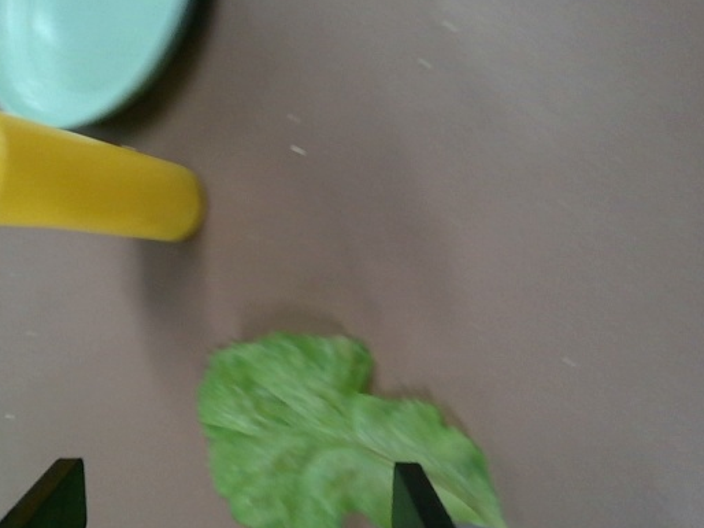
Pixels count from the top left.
The mint-green plate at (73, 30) within 200 mm of the fingers' ends?
Answer:
No
Tell me the distance between the camera and the lettuce leaf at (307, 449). In millimetres, please.
Answer:
276 mm
Give the lateral move that would center the gripper on the lettuce leaf. In millimetres, please.
Answer:
Right by 27 mm
